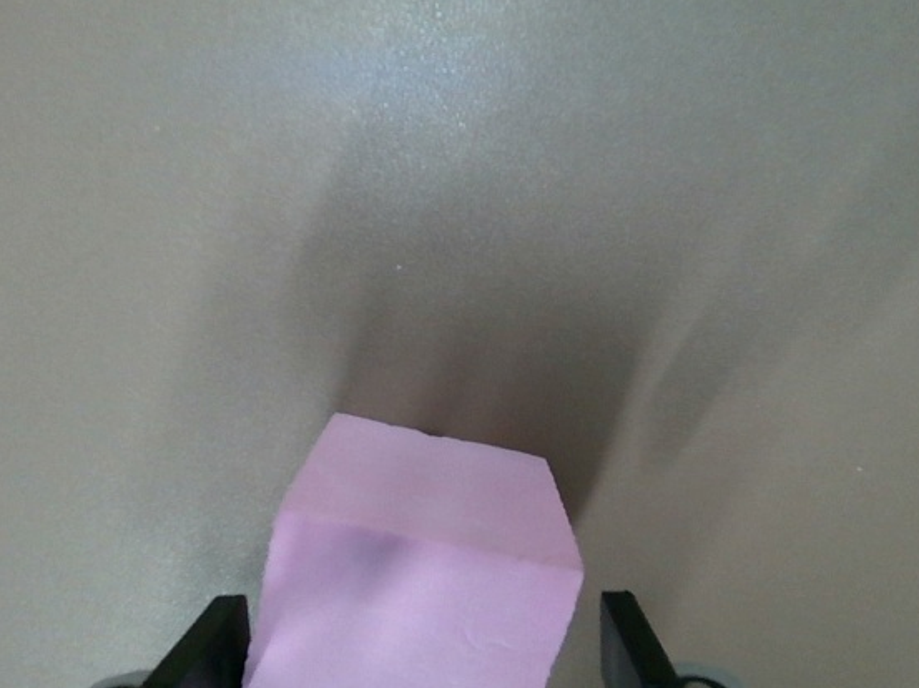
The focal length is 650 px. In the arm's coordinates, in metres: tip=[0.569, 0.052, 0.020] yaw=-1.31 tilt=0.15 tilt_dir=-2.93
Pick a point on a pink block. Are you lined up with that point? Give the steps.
Pink block: pixel (422, 580)
Going straight down, the gripper lands at: (427, 605)
Offset right in the picture ≈ 0.002 m
Offset up in the picture ≈ 0.027 m
Picture right, in the arm's axes = (cos(yaw), sin(yaw)) = (cos(-1.31), sin(-1.31)) = (0.258, -0.966)
Picture up, in the arm's axes = (-sin(yaw), cos(yaw)) = (0.966, 0.258)
Move = offset right · picture right + offset up · picture up = 0.002 · (0.258, -0.966) + 0.027 · (0.966, 0.258) = (0.027, 0.005) m
Target = tip + move = (0.569, 0.052) + (0.027, 0.005) = (0.596, 0.057) m
Length of the move = √(0.027² + 0.005²) = 0.027 m
Lined up (within 0.02 m)? 0.027 ≥ 0.02, so no
